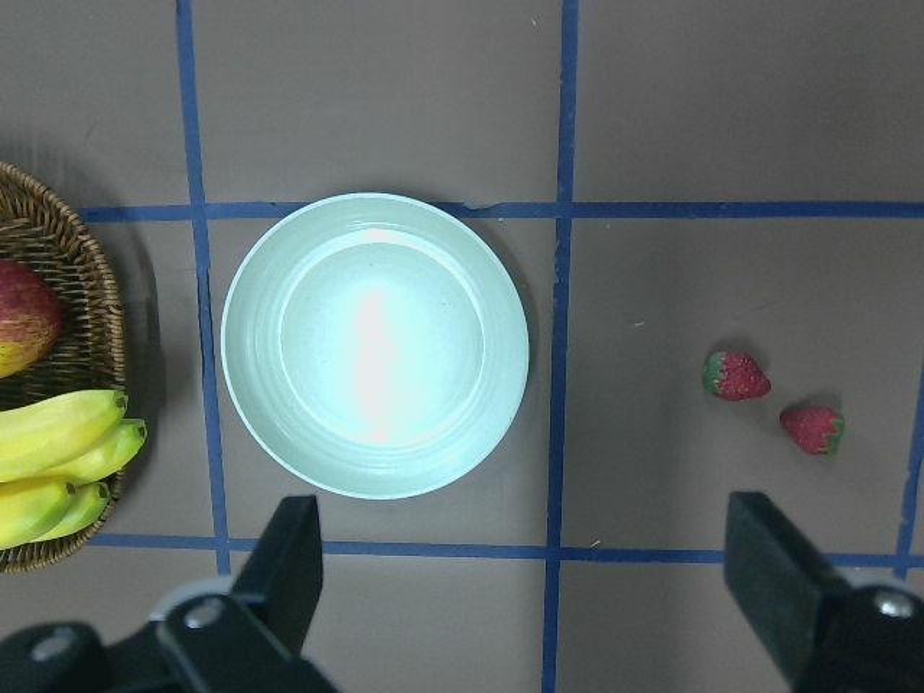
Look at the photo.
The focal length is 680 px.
[request] Does the TCP fall short of the plate at (x=377, y=342) after 600 millimeters along its heading?
[reply] Nope
[request] Is the separation between the strawberry at (x=732, y=376) and the tool tip below 600 millimeters?
[reply] Yep
[request] What lateral offset do the fingertips have to make up to be aligned with the plate at (x=377, y=342)? (in mm)
[reply] Left: 81 millimeters
